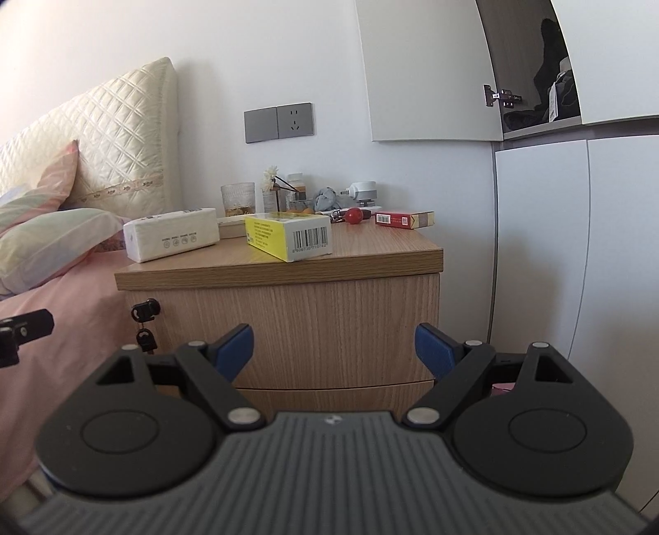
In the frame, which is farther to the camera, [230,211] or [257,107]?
[257,107]

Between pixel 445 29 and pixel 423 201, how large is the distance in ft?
1.576

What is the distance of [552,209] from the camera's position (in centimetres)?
48.4

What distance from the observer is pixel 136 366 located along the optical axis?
0.227ft

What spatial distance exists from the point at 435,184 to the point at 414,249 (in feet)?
1.589

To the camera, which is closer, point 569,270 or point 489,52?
point 569,270

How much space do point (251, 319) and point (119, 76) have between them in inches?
30.51

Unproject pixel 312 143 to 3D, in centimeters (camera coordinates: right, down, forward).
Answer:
(-5.2, -27.1, 70.9)

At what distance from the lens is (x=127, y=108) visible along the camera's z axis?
0.562m

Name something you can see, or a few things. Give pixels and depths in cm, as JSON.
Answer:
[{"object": "nightstand", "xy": [288, 312], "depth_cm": 32.6}, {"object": "red pack", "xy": [404, 219], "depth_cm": 43.2}, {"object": "yellow box", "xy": [288, 236], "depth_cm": 28.9}]

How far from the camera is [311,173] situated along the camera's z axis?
0.726m

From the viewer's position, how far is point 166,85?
60.3 cm

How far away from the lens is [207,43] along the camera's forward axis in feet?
2.093

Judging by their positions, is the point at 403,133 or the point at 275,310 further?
the point at 403,133

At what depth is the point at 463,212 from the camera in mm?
740

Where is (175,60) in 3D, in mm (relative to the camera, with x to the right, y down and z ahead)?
(-446, -548, 646)

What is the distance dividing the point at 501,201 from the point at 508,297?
0.249 metres

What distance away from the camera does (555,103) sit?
1.519 ft
